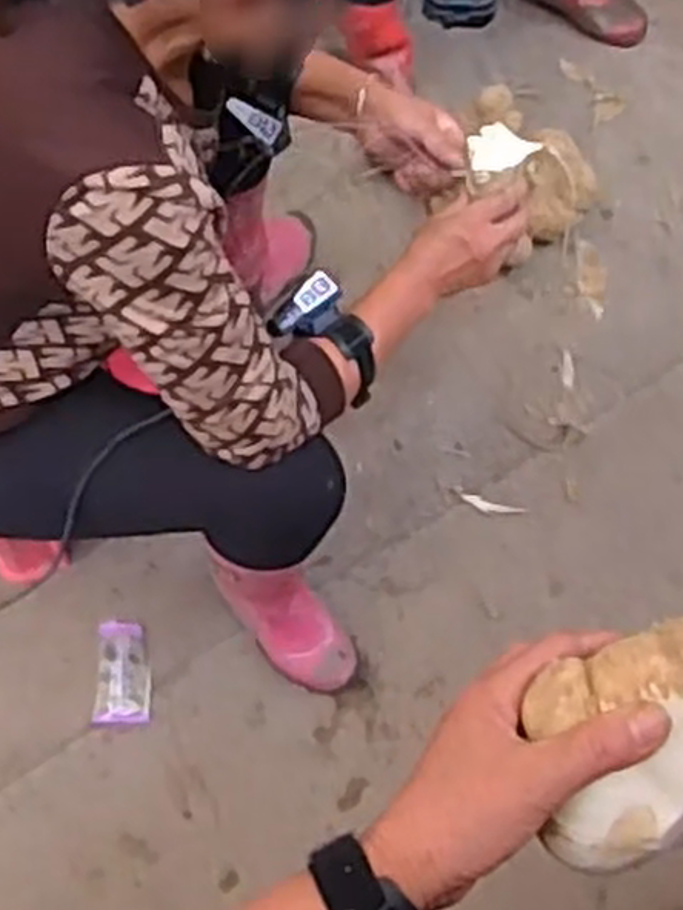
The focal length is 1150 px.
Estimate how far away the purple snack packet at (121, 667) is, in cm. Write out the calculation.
Edge pixels: (127, 622), (118, 726)
Physical span ≈ 12.6 cm
Span in the image = √((127 - 118)² + (726 - 622)²) = 104 px
Distance from the camera = focal length × physical span / span in the image = 1150 × 12.6 / 104 = 139.3 cm
